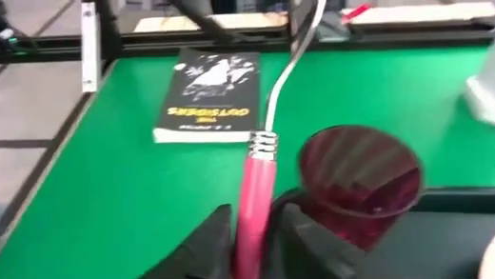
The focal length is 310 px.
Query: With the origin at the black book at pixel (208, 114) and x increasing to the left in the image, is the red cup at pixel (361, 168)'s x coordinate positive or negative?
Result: negative
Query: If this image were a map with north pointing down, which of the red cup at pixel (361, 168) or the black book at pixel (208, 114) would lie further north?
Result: the red cup
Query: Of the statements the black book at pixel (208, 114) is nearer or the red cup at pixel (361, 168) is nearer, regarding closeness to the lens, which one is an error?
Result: the black book is nearer
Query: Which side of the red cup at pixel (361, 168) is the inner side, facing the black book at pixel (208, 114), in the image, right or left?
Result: left
